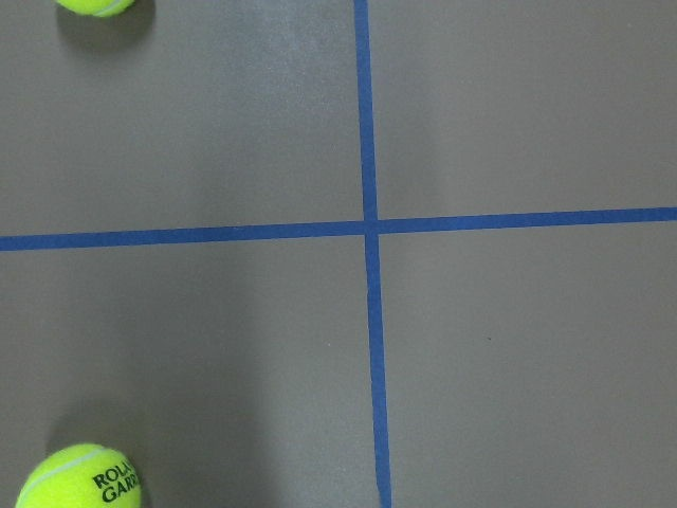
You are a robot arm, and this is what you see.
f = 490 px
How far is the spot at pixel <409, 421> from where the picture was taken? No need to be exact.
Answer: About 35 centimeters.
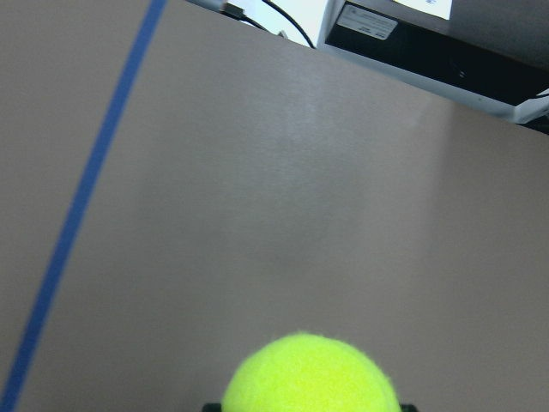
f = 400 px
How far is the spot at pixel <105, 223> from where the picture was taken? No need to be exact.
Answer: About 26 centimeters.
